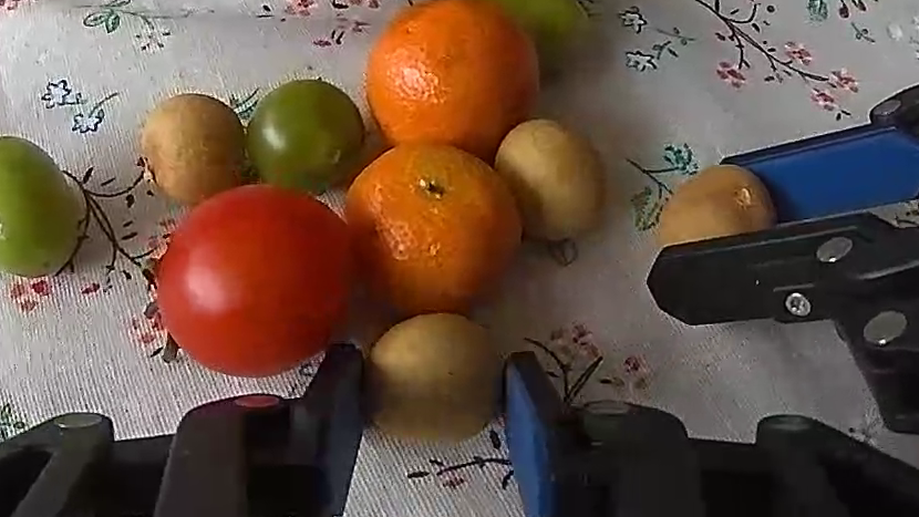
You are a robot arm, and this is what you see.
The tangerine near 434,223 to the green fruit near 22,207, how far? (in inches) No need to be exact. ~3 in
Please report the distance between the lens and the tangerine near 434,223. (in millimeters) ~159 mm
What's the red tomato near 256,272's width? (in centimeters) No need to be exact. ~4 cm
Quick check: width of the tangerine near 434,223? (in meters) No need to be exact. ~0.03 m
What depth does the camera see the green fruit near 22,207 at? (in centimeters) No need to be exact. ~16 cm
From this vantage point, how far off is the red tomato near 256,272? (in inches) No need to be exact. ~6 in
